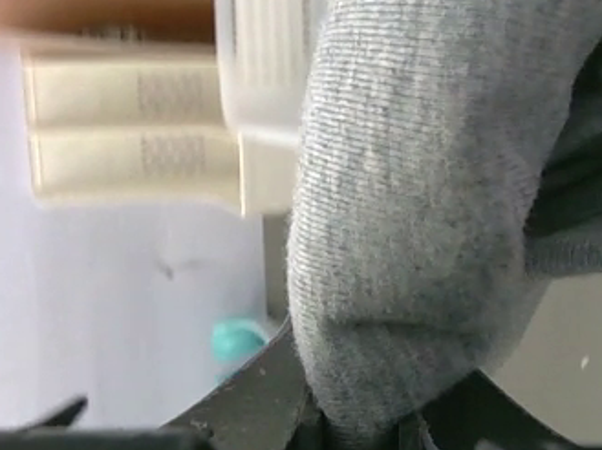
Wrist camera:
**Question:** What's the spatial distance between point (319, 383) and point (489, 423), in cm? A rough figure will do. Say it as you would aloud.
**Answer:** two centimetres

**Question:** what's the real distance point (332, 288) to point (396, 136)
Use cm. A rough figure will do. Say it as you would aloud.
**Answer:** two centimetres

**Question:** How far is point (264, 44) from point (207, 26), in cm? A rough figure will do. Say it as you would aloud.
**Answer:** seven centimetres

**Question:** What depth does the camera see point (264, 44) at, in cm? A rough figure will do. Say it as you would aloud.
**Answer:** seventy-three centimetres

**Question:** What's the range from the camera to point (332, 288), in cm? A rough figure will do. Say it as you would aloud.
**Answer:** nine centimetres

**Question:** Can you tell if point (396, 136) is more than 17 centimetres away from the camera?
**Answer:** no

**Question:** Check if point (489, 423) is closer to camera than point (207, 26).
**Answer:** yes

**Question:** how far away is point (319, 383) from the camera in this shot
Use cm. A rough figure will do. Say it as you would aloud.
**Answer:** nine centimetres

